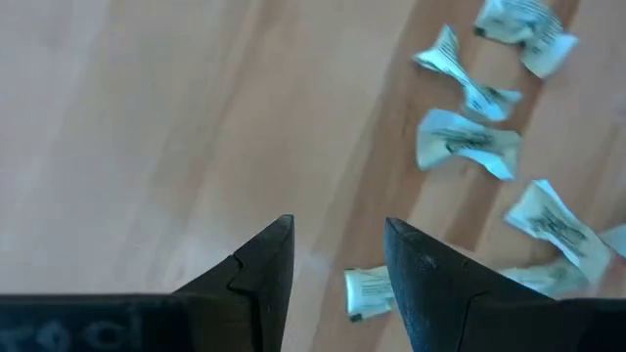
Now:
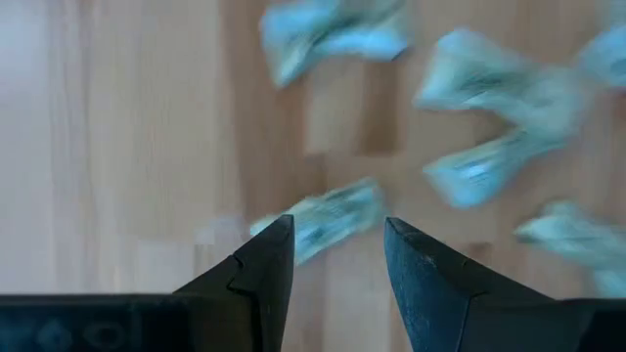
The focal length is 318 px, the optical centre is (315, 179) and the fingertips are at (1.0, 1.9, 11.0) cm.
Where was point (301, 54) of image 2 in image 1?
[440, 151]
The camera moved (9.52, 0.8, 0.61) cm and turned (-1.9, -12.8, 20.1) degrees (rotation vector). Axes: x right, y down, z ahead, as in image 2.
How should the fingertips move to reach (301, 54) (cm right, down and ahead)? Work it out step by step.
Same point in image 1: (440, 151)
Lens distortion: small
Without the rotation = (440, 151) rotated by (1.9, 12.8, -20.1) degrees = (509, 77)
Disparity in x = 509 - 301 = 208 px
Pixels from centre = 509 - 315 = 194 px
Depth = (focal length × move right - pixels from centre × move ahead) / disparity = (318 × 9.52 - 194 × 0.61) / 208 = (3027.36 - 118.34) / 208 = 2909.02 / 208 = 14.0 cm
Right of the camera = (x - centre x) × depth / focal length = (301 - 315) × 14.0 / 318 = -0.6 cm
Down from the camera = (y - centre y) × depth / focal length = (54 - 179) × 14.0 / 318 = -5.5 cm
Offset = (right, down, depth) - fingertips = (-0.6, -5.5, 14.0) - (1.0, 1.9, 11.0) = (-1.6, -7.4, 3.0) cm
Is that point where the fingertips would close? no
